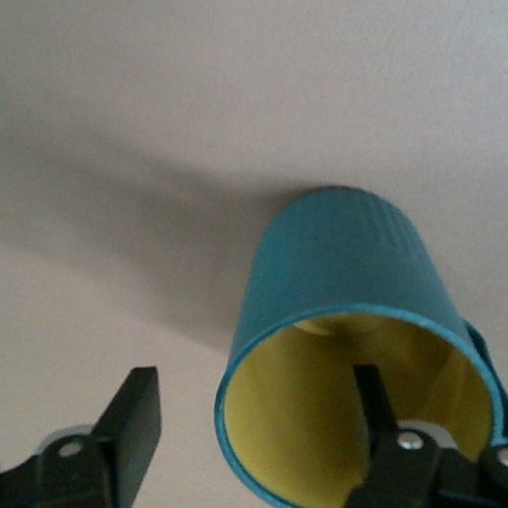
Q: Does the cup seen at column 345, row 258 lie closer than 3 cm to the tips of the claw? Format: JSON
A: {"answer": false}
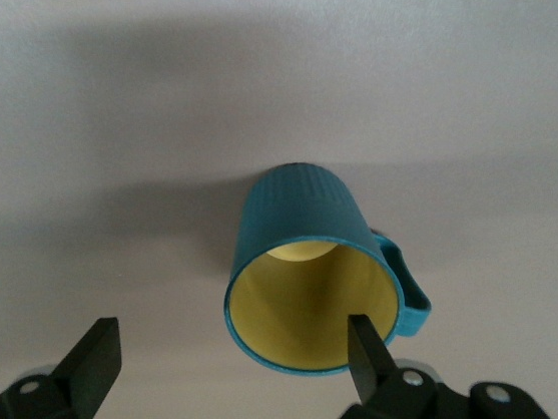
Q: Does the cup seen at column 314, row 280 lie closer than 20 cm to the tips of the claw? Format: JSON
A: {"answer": true}
